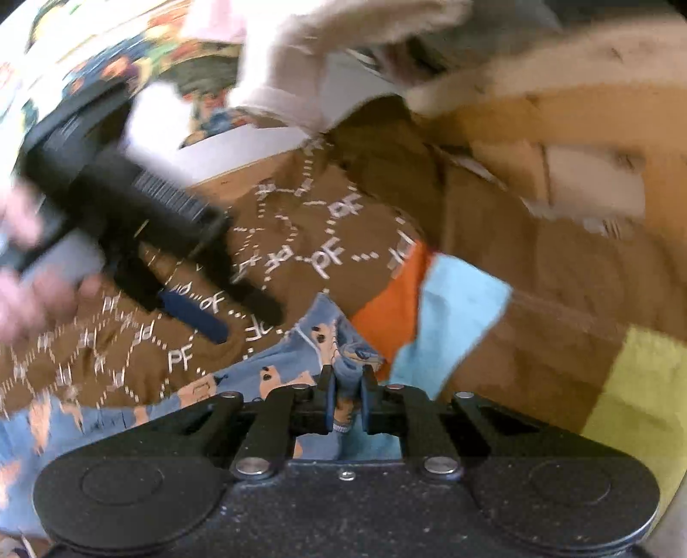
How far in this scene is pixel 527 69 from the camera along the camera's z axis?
249mm

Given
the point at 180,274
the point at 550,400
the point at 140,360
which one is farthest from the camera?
the point at 180,274

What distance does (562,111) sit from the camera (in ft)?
0.745

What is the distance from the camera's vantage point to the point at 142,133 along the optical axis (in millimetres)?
512

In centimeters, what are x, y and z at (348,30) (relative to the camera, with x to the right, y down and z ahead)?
(0.0, -23.6, 21.3)

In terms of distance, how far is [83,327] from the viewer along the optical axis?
0.381m

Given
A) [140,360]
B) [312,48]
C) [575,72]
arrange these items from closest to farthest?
[575,72] → [312,48] → [140,360]

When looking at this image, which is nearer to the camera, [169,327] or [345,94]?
[169,327]

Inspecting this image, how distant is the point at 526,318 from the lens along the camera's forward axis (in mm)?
127

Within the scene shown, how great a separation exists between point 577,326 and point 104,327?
0.540m

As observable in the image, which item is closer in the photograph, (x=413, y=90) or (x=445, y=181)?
(x=445, y=181)

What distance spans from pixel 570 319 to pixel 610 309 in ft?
0.062

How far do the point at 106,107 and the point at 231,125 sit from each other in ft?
1.628

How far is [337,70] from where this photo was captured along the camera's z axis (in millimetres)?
546

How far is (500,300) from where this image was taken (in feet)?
0.466

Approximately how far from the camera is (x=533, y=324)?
12.3 centimetres

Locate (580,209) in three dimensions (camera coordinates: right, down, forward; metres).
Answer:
(0.254, -0.094, 0.273)

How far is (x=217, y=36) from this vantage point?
13.80 inches

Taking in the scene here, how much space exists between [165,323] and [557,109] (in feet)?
1.606

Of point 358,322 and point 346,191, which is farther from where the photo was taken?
point 346,191

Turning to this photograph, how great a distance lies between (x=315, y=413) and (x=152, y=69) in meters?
0.752

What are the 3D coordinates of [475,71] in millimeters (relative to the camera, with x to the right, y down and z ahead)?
(178, -313, 341)

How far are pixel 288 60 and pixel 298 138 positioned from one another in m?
0.333
